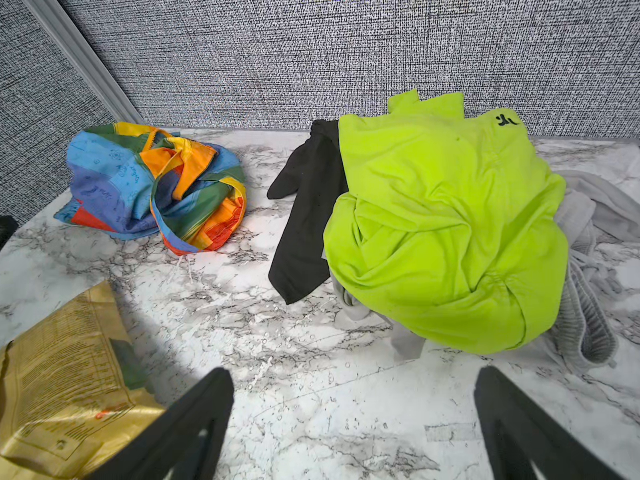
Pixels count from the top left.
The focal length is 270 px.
How much left-right adjustment before the fingers are lined up with the black garment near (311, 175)?

Left by 6.3 centimetres

would 20 centimetres of forward travel leave the gripper short of the black garment
Yes or no?

Yes

